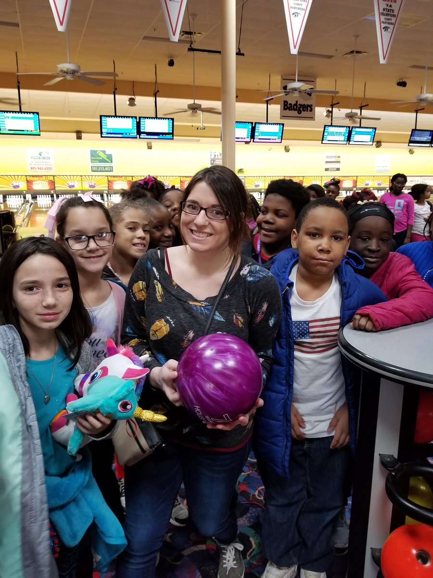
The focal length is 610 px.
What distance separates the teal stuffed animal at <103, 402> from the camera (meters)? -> 1.391 m
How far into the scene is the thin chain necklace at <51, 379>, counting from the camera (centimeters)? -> 153.8 cm
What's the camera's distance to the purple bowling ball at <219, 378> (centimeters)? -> 142.0 cm
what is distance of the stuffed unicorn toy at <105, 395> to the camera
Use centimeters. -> 139.4 cm
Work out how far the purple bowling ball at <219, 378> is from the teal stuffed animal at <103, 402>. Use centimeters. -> 27.0 cm
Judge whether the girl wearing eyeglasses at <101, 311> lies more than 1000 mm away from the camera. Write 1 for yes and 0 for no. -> 1
